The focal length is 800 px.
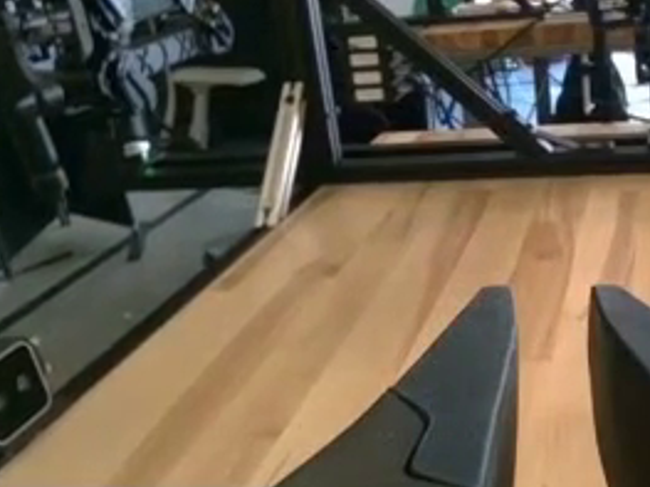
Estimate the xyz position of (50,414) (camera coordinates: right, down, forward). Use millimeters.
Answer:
(-151, 96, 501)

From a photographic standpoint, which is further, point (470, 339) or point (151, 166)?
point (151, 166)

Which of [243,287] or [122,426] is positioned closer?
[122,426]

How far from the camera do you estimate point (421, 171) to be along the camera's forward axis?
805mm

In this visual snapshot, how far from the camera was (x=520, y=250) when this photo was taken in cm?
60.0

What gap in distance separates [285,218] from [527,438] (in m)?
0.413

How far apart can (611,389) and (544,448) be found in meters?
0.309

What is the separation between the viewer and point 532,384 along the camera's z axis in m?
0.434

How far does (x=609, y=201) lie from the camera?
65.8cm

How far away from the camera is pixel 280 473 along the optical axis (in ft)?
1.340

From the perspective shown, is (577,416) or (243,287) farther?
(243,287)

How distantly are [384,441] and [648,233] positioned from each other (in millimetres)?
571

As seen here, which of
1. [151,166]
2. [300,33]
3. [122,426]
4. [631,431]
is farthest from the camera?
[151,166]

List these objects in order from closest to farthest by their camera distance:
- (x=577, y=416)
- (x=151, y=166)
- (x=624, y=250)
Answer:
(x=577, y=416) → (x=624, y=250) → (x=151, y=166)

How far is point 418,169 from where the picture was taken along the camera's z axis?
0.806 meters

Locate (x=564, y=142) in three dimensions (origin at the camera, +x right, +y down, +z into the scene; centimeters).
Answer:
(23.3, -9.9, 75.9)

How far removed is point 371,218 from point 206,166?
0.265 m

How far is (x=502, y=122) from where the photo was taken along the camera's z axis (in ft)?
2.458

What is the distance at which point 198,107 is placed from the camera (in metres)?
0.926

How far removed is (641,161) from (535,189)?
0.338ft

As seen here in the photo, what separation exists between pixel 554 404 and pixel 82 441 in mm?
255

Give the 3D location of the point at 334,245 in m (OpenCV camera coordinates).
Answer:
(0.010, 0.002, 0.681)

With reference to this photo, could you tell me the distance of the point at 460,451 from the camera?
6.4cm
